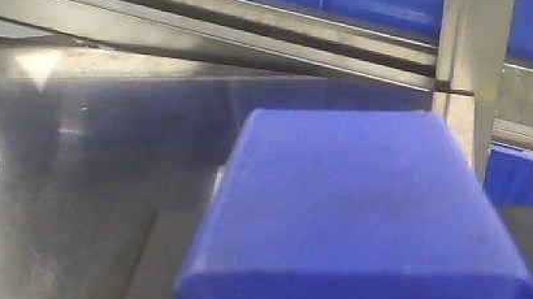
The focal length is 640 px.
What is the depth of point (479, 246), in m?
0.078
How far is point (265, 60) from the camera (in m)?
0.673
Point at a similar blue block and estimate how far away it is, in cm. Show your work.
Location: (355, 277)
Opposite edges: (186, 260), (521, 260)
Size in the image = 521 - 186 = 335 px
Physical size ~ 4.0 cm
Distance from the camera = focal length * physical size / size in the image = 640 * 4.0 / 335 = 7.6 cm
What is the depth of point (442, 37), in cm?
61.3
